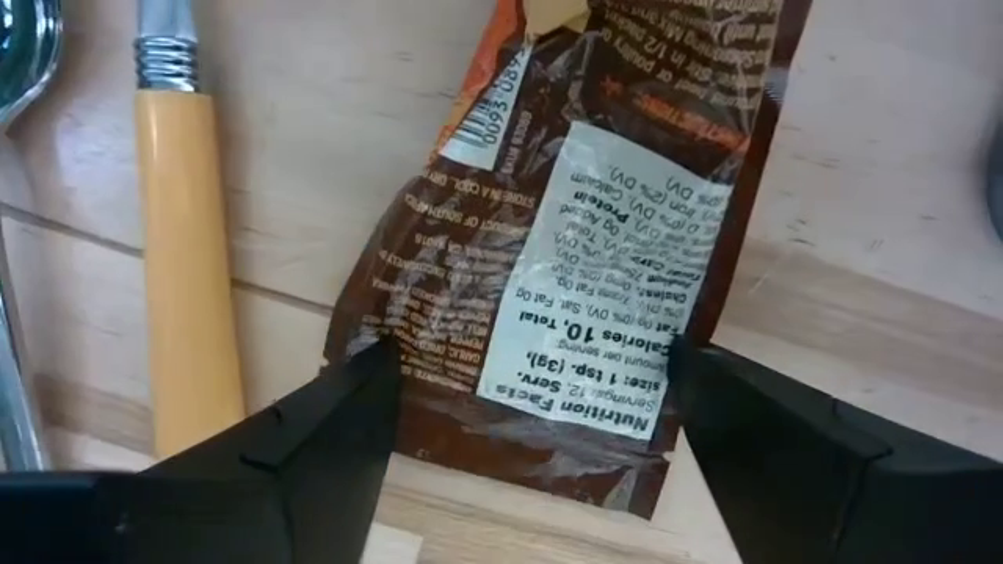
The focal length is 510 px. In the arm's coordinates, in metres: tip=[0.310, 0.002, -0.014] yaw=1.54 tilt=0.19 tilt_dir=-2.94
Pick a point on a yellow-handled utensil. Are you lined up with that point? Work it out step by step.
Yellow-handled utensil: pixel (190, 267)
Spot straight below the gripper: (548, 368)
Offset right in the picture ≈ -0.069 m
Offset up in the picture ≈ 0.023 m
Picture right, in the arm's axes = (cos(yaw), sin(yaw)) = (cos(1.54), sin(1.54)) = (0.031, 1.000)
Picture up, in the arm's axes = (-sin(yaw), cos(yaw)) = (-1.000, 0.031)
Move = offset right × picture right + offset up × picture up = -0.069 × (0.031, 1.000) + 0.023 × (-1.000, 0.031) = (-0.025, -0.068) m
Goal = tip + move = (0.310, 0.002) + (-0.025, -0.068) = (0.285, -0.066) m
Distance to move = √((-0.025)² + (-0.068)²) = 0.072 m
Lined up (within 0.02 m)? 0.072 ≥ 0.02, so no
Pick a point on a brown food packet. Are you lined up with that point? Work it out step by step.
Brown food packet: pixel (596, 267)
Spot straight below the gripper: (548, 368)
Offset right in the picture ≈ 0.008 m
Offset up in the picture ≈ 0.023 m
Picture right, in the arm's axes = (cos(yaw), sin(yaw)) = (cos(1.54), sin(1.54)) = (0.031, 1.000)
Picture up, in the arm's axes = (-sin(yaw), cos(yaw)) = (-1.000, 0.031)
Move = offset right × picture right + offset up × picture up = 0.008 × (0.031, 1.000) + 0.023 × (-1.000, 0.031) = (-0.023, 0.009) m
Goal = tip + move = (0.310, 0.002) + (-0.023, 0.009) = (0.287, 0.011) m
Distance to move = √((-0.023)² + 0.009²) = 0.025 m
Lined up (within 0.02 m)? 0.025 ≥ 0.02, so no
